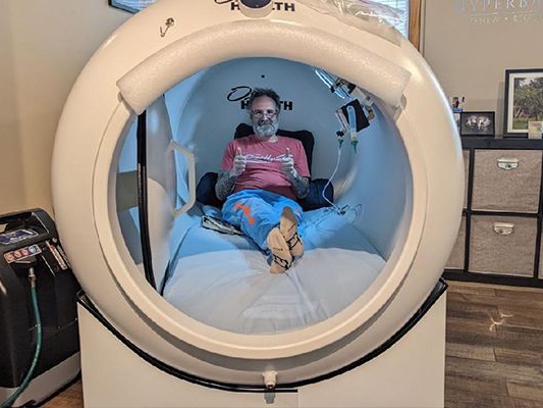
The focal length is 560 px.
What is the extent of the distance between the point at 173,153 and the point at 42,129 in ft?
1.74

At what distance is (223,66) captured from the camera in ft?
7.11

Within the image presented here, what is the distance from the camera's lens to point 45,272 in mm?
1476

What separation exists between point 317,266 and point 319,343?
0.45 metres

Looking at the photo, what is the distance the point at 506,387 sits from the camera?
1601 millimetres

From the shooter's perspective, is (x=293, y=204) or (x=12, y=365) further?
(x=293, y=204)

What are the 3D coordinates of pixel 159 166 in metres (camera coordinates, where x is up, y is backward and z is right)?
(0.10, -1.45, -0.29)

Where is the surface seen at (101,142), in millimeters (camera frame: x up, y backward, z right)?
(122, -1100, -338)

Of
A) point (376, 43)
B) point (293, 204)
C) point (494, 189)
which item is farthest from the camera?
point (494, 189)

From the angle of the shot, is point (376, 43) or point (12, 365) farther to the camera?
point (12, 365)

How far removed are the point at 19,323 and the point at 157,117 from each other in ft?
2.02

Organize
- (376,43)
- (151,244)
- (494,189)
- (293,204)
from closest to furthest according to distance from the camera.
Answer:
(376,43), (151,244), (293,204), (494,189)

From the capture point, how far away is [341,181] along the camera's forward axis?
2.14 m

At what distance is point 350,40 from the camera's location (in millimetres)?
1098

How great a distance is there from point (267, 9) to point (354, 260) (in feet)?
2.40

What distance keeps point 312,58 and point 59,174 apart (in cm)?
56

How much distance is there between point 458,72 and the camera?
8.96 ft

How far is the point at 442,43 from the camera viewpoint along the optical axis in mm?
2739

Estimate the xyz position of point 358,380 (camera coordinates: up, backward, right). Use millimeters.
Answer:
(-391, -1239, 191)

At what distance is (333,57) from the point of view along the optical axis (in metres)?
1.07

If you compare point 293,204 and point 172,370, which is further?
point 293,204

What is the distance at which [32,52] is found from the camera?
1.80 m

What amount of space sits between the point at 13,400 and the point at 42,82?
40.4 inches
